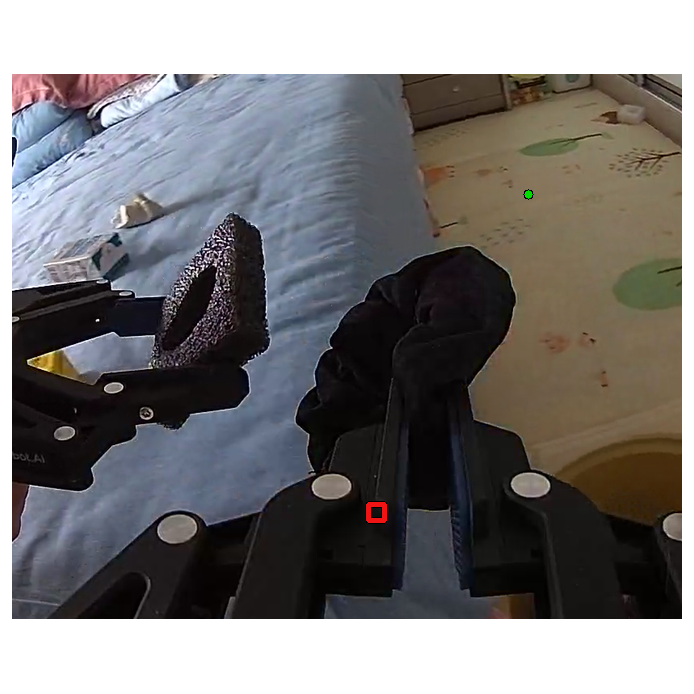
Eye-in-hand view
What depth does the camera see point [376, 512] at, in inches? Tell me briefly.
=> Along the camera's viewing axis, point [376, 512] is 3.2 inches out.
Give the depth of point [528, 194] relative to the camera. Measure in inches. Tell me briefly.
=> Measured from the camera, point [528, 194] is 50.3 inches away.
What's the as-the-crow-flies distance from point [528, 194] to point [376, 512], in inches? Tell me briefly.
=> The Euclidean distance from point [528, 194] to point [376, 512] measures 54.1 inches.
